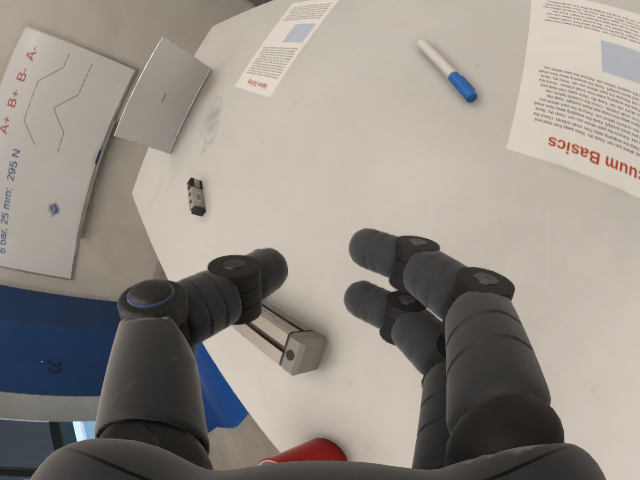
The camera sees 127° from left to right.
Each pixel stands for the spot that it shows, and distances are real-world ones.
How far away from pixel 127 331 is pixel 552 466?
0.329 ft

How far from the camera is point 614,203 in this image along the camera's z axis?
176mm

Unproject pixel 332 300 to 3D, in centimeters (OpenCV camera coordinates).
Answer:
(1.6, 7.8, 36.7)

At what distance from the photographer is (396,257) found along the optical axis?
12.6 cm

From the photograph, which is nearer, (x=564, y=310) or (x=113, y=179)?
(x=564, y=310)

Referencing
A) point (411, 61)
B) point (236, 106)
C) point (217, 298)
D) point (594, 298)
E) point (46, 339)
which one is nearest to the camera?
point (217, 298)

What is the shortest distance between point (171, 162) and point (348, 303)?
3.032 feet

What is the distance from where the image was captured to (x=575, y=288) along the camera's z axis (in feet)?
0.638

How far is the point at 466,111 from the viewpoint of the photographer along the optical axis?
11.55 inches

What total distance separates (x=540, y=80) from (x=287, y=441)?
601mm

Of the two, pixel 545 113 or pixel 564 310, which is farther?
pixel 545 113

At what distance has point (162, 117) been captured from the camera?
772 millimetres

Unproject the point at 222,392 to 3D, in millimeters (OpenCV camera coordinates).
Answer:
(-357, 559, 916)

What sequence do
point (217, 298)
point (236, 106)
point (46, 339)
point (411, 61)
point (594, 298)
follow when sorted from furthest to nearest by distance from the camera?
point (46, 339), point (236, 106), point (411, 61), point (594, 298), point (217, 298)

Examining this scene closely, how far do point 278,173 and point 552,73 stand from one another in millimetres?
441

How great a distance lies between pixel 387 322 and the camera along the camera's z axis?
0.135 metres

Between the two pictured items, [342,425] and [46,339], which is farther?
[46,339]

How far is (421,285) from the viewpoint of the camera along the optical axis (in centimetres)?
10.7

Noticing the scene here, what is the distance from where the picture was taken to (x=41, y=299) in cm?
159.9

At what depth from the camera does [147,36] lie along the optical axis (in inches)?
59.17

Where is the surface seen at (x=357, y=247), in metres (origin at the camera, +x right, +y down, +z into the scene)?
(0.018, 0.004, 0.139)

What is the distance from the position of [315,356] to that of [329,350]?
0.022 m

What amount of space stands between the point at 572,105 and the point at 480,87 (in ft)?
0.388
